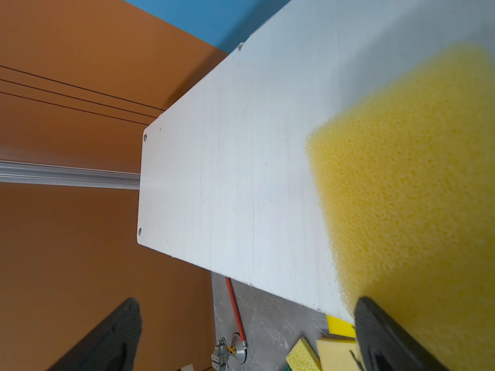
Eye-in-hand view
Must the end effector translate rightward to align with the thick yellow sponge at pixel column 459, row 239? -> Yes
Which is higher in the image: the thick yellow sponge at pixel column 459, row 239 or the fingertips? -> The thick yellow sponge at pixel column 459, row 239
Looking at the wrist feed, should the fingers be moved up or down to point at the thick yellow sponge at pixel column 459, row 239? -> Up
